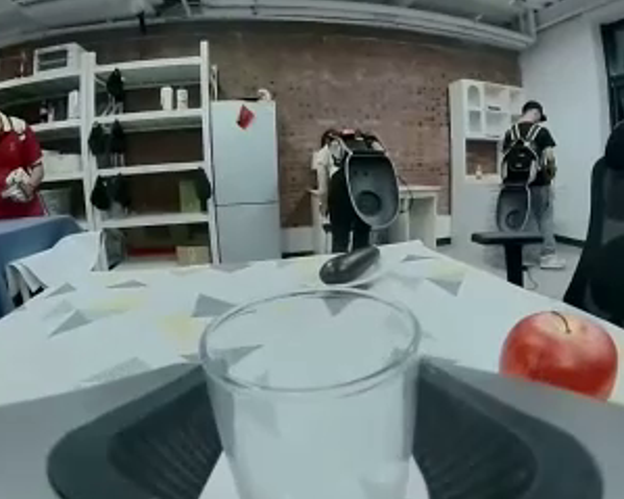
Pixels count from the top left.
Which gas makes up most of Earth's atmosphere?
Nitrogen

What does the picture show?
A clear glass sits close to the camera on a patterned tabletop with a red apple and a dark elongated object, while people, shelves and a fridge are in the room behind.

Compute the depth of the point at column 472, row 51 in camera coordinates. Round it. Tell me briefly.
The distance from the camera to the point at column 472, row 51 is 3.1 metres.

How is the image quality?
The image is somewhat soft and low in resolution, with wide-angle distortion.

